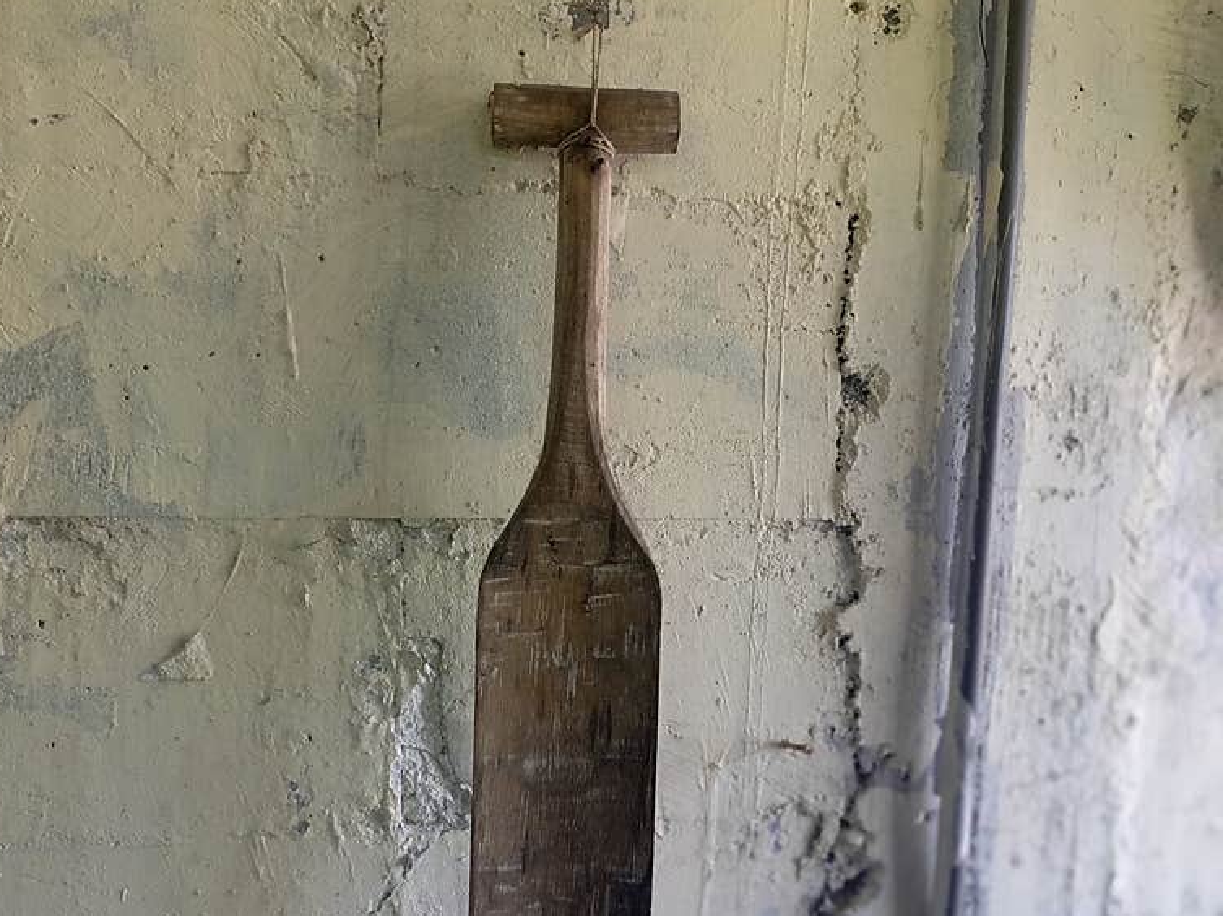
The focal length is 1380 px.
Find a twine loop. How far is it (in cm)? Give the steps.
Location: (592, 127)
Edges: (588, 146), (600, 26)
Size in the image = sqrt((600 - 588)^2 + (146 - 26)^2) = 121 px
Actual size ≈ 8.2 cm
Distance from the camera = focal length * actual size / size in the image = 1380 * 8.2 / 121 = 93.5 cm
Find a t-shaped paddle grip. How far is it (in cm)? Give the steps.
Location: (572, 111)
Edges: (489, 112), (679, 122)
Size in the image = sqrt((679 - 489)^2 + (122 - 112)^2) = 190 px
Actual size ≈ 13.1 cm
Distance from the camera = focal length * actual size / size in the image = 1380 * 13.1 / 190 = 95.1 cm
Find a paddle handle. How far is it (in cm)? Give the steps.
Location: (579, 335)
Edges: (572, 501), (588, 143)
Size in the image = sqrt((588 - 572)^2 + (501 - 143)^2) = 358 px
Actual size ≈ 24.4 cm
Distance from the camera = focal length * actual size / size in the image = 1380 * 24.4 / 358 = 94.1 cm
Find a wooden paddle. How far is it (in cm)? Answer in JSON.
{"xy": [572, 616], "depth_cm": 96.9}
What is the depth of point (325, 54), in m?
0.972
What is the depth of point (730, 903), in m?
1.072
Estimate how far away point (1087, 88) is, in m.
1.021
